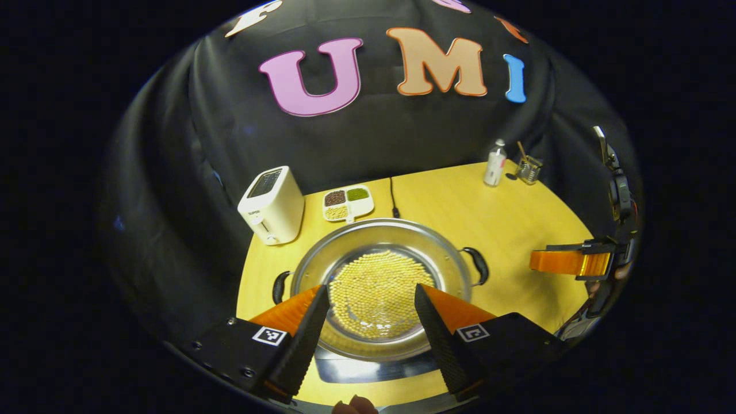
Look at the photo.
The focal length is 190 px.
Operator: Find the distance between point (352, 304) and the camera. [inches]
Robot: Close to 11.1 inches.
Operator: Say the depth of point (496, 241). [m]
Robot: I'd say 0.378 metres.
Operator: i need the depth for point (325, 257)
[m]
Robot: The depth is 0.327 metres.
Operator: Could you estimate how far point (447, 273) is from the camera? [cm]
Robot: Approximately 28.1 centimetres.
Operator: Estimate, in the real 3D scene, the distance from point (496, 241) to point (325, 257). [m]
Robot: That's roughly 0.409 metres.
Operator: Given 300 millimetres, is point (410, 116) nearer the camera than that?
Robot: no
